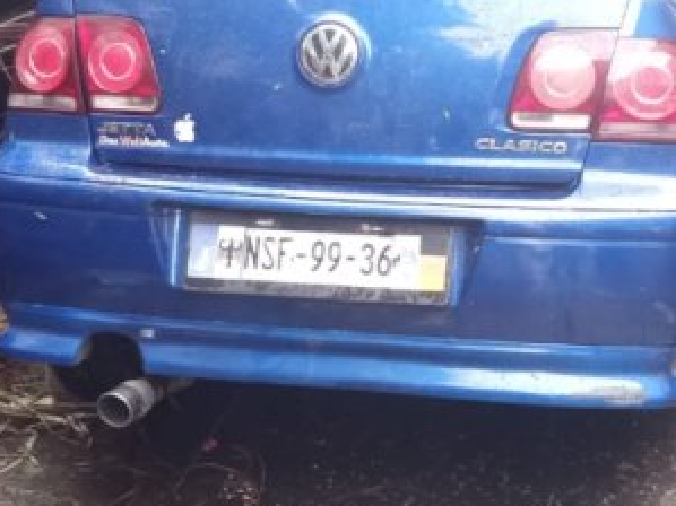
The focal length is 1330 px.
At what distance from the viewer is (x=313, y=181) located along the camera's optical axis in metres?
2.76

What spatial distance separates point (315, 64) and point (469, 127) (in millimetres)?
344

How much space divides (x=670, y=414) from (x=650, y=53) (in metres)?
1.29

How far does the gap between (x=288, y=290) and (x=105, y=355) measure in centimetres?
66

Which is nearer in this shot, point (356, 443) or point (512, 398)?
point (512, 398)

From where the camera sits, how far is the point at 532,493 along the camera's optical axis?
10.3 feet

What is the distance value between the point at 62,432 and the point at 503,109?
63.0 inches

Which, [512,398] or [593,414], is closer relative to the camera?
[512,398]

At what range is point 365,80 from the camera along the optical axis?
8.86ft

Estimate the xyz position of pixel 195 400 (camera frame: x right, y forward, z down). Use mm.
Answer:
(-388, 3704, 406)

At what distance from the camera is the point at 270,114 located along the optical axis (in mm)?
2760

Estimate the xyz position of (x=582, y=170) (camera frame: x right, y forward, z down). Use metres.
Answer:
(0.49, 2.62, -0.16)

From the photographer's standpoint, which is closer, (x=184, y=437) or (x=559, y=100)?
(x=559, y=100)

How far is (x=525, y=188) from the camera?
264 centimetres

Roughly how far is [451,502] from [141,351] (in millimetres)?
821

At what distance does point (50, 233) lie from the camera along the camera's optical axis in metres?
2.89

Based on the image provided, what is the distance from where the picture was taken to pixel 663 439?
340 cm

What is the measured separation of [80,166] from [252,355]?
56 cm

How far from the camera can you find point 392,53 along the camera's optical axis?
8.81ft

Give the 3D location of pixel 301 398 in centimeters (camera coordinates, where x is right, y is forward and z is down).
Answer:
(-10, 373, 41)

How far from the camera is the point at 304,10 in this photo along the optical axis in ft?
8.99
